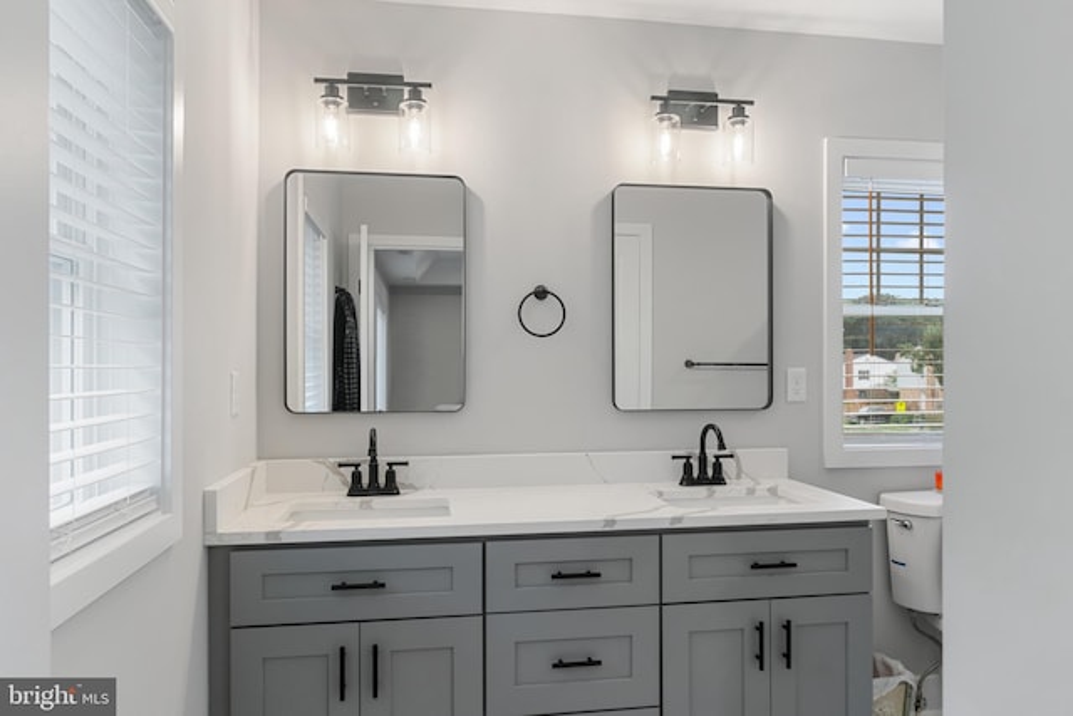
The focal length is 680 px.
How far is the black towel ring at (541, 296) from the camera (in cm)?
237.9
